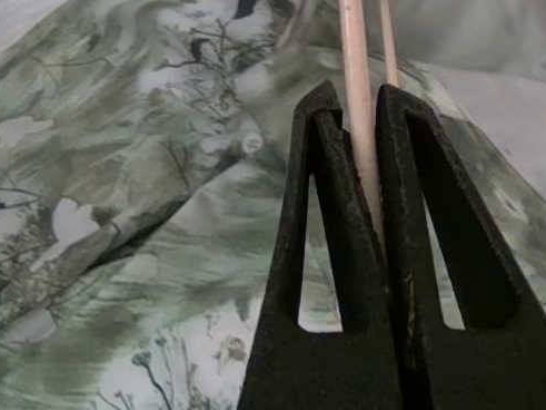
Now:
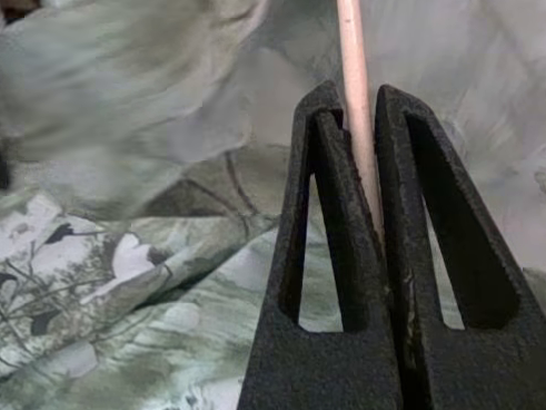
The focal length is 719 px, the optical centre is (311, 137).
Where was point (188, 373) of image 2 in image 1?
[153, 319]
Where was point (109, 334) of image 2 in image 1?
[65, 297]
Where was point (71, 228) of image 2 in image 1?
[1, 202]
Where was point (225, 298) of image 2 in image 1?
[179, 245]
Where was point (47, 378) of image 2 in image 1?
[5, 348]
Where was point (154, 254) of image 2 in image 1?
[98, 213]
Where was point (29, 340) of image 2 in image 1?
out of view
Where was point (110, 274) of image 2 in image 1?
[52, 239]
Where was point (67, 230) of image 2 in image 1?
out of view
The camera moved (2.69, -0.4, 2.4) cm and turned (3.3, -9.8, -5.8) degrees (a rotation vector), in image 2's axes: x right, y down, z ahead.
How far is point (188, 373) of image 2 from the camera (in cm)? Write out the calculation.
Match in image 1: (153, 319)
Lens distortion: small
Corrected for the turn = (153, 319) rotated by (-3.3, 9.8, 5.8) degrees = (257, 348)
Disparity in x = 257 − 188 = 69 px
Pixels from centre = 257 − 311 = -54 px
Depth = (focal length × move right − pixels from centre × move ahead) / disparity = (719 × 2.69 − (-54) × 2.4) / 69 = (1934.11 − (-129.6)) / 69 = 2063.71 / 69 = 29.9 cm
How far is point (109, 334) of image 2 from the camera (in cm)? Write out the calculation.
Match in image 1: (65, 297)
Lens distortion: small
Corrected for the turn = (65, 297) rotated by (-3.3, 9.8, 5.8) degrees = (177, 314)
Disparity in x = 177 − 109 = 68 px
Pixels from centre = 177 − 311 = -134 px
Depth = (focal length × move right − pixels from centre × move ahead) / disparity = (719 × 2.69 − (-134) × 2.4) / 68 = (1934.11 − (-321.6)) / 68 = 2255.71 / 68 = 33.2 cm
